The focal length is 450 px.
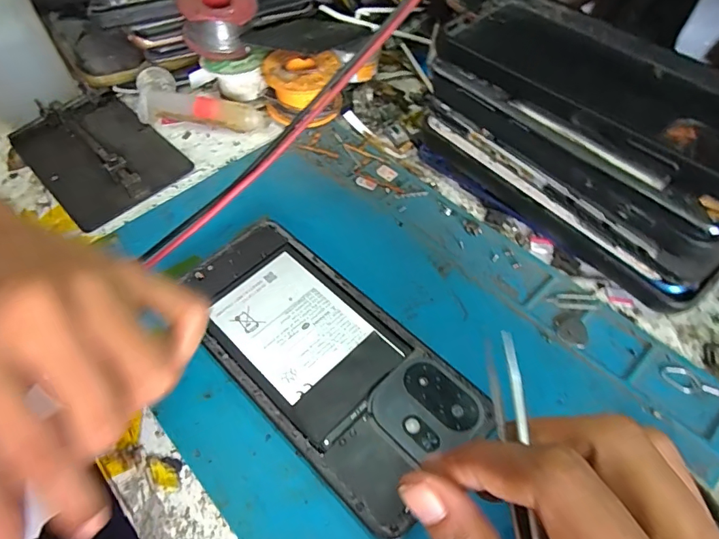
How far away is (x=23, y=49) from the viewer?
0.948 ft

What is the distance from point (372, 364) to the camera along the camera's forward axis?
20.7cm

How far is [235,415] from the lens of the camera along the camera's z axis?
20.0 centimetres

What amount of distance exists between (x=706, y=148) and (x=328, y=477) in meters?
0.221

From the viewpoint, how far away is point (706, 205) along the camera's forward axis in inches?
7.54

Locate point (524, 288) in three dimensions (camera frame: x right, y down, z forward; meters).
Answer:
(0.087, 0.010, 0.240)

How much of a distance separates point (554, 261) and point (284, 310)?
14.8 centimetres

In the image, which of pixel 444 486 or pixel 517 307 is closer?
pixel 444 486

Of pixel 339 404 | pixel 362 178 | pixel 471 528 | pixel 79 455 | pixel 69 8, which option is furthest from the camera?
pixel 69 8

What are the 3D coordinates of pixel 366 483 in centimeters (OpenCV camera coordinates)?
(0.2, 8.6, 17.7)

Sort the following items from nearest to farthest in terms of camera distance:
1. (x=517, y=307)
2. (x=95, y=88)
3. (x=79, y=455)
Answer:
(x=79, y=455), (x=517, y=307), (x=95, y=88)

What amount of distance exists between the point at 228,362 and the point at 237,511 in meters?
0.064

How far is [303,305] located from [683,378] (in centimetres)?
18.1

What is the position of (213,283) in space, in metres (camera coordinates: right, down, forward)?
(-0.077, 0.007, 0.233)

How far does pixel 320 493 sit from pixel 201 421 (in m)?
0.062

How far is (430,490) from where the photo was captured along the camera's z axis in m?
0.122

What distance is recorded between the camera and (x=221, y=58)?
1.050 feet

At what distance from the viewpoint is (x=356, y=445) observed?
0.610 feet

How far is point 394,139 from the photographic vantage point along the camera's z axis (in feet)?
1.021

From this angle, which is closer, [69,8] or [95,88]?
[95,88]

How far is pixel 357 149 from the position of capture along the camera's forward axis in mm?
301

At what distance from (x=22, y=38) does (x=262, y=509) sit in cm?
32.3

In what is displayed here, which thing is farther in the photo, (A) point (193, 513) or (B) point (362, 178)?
(B) point (362, 178)
